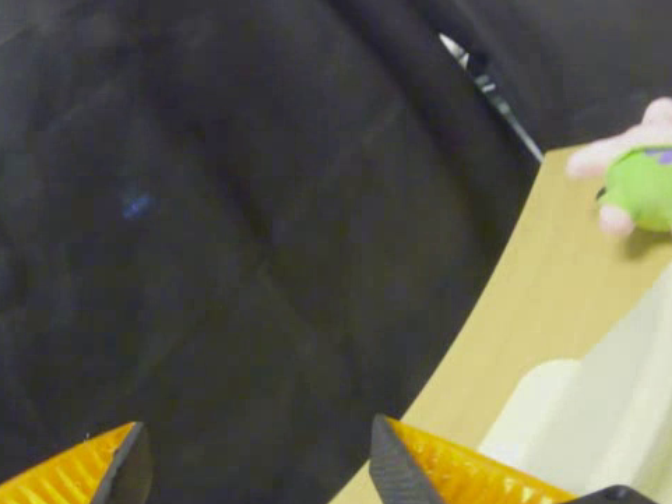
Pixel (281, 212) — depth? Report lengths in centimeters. 50.0 cm
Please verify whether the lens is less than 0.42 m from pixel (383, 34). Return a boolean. false
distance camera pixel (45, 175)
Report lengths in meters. 0.371 m
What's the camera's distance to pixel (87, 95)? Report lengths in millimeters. 395 mm
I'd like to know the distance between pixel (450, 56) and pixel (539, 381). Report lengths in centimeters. 60.9 cm
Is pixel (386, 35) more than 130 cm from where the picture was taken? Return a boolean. false
